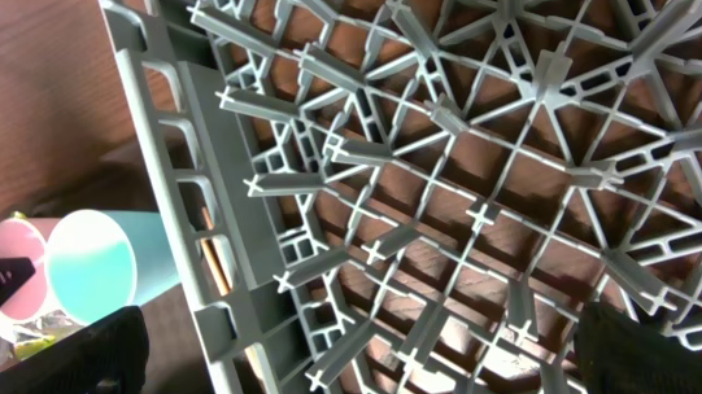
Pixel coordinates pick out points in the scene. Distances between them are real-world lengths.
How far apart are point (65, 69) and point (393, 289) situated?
1.250 ft

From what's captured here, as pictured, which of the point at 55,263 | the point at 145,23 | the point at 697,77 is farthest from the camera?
the point at 55,263

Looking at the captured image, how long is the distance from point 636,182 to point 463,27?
134mm

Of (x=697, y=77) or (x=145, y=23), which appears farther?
(x=145, y=23)

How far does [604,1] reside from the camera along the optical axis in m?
0.23

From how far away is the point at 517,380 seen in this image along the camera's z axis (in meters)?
0.27

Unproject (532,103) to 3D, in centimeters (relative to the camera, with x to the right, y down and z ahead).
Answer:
(10.8, -5.6, 24.6)

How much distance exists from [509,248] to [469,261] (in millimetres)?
27

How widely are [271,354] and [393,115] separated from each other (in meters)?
0.17

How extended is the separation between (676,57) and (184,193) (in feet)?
0.96

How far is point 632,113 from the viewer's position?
22.9 centimetres

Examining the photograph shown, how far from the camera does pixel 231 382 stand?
0.775 ft

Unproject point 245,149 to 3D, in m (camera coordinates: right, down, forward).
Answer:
(-0.078, -0.035, 0.314)

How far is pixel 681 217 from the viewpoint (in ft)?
0.72

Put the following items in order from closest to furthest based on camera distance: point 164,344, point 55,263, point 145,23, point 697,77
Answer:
point 697,77 → point 145,23 → point 55,263 → point 164,344

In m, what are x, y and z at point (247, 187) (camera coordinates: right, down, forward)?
(-0.073, -0.007, 0.300)

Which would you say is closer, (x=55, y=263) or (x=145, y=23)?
(x=145, y=23)

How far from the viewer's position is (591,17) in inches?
9.20

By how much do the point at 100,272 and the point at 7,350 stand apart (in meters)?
0.24

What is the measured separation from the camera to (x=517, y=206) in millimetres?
258

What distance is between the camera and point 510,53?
0.25 metres

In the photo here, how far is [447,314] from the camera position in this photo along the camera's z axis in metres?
0.26

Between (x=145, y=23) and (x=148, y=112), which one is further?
(x=145, y=23)
